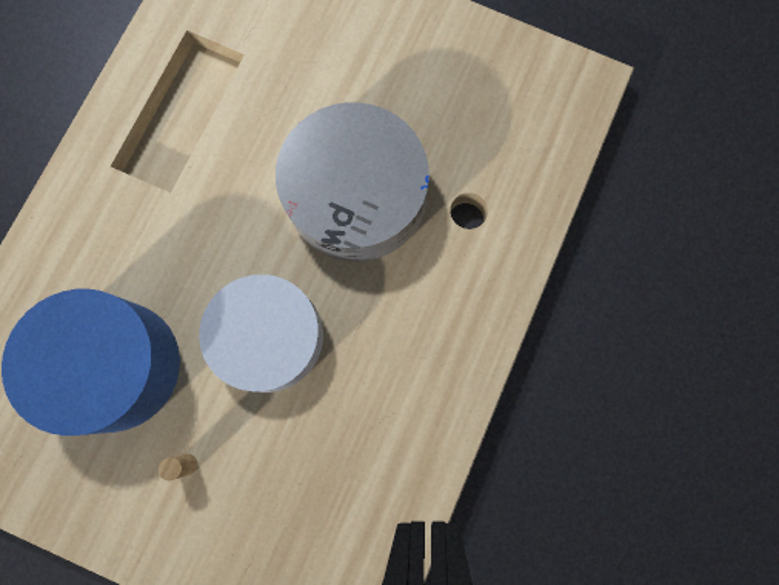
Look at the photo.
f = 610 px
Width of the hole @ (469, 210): 12 mm
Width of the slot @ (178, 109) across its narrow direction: 22 mm
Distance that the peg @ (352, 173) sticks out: 17 mm
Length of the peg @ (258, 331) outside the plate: 12 mm
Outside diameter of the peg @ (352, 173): 46 mm
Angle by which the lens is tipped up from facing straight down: 11 deg
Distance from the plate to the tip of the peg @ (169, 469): 14 mm
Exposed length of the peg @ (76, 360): 22 mm
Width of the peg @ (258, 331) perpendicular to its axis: 35 mm
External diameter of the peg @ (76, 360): 40 mm
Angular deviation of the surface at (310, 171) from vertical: 90 deg
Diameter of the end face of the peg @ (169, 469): 6 mm
